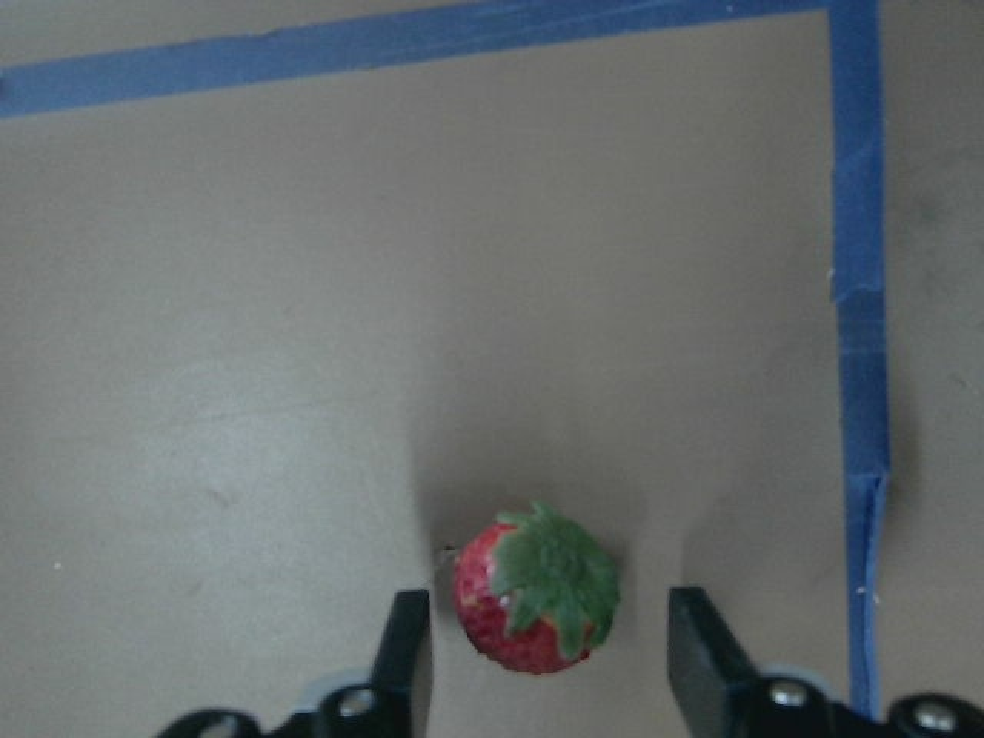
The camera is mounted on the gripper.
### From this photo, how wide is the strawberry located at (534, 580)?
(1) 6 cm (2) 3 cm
(2)

